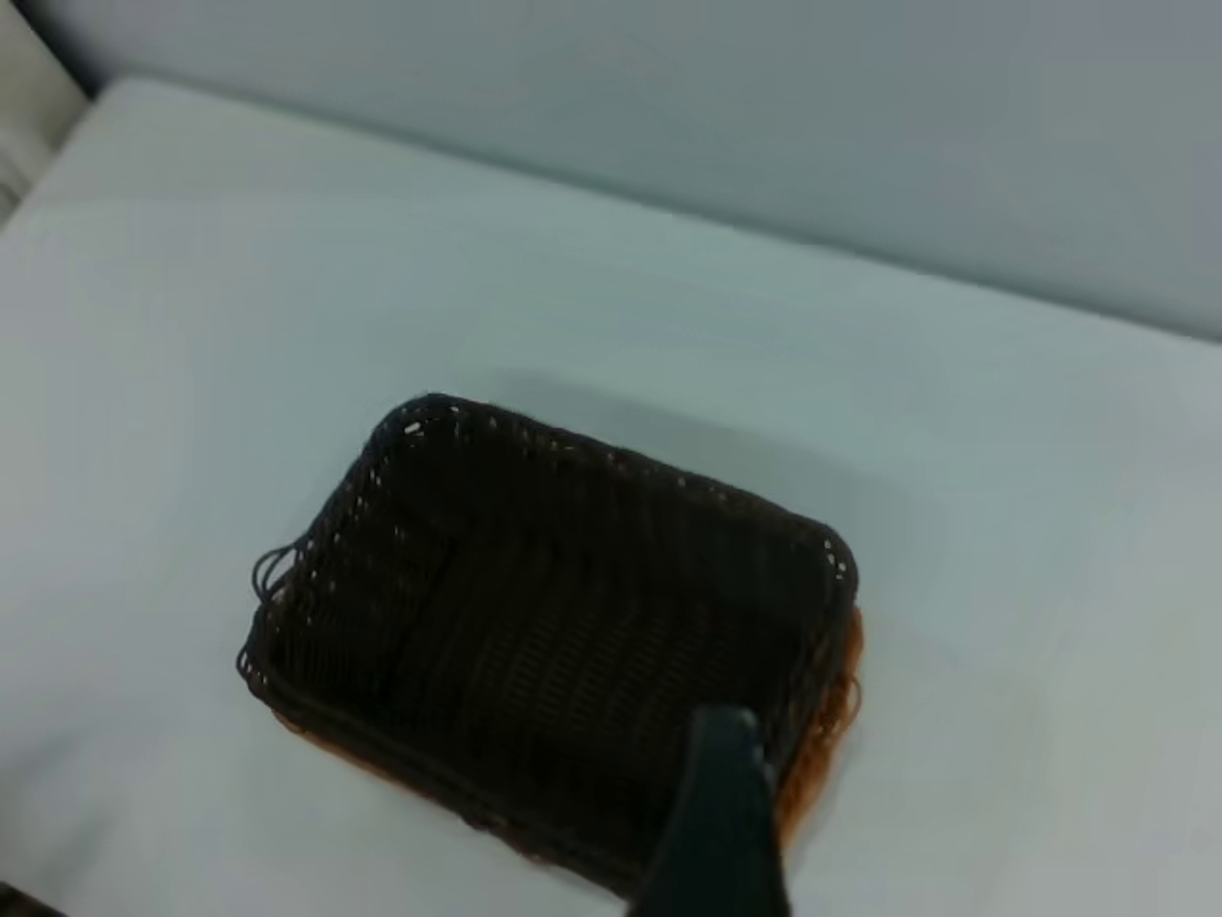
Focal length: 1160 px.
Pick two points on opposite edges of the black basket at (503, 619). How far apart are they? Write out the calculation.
Real span ≈ 21.0 cm
Opposite edges: (464, 817), (619, 449)
Span in pixels = sqrt((619 - 464)^2 + (817 - 449)^2) = 399 px
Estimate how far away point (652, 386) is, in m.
0.80
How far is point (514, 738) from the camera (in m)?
0.69
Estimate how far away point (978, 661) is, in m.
0.68
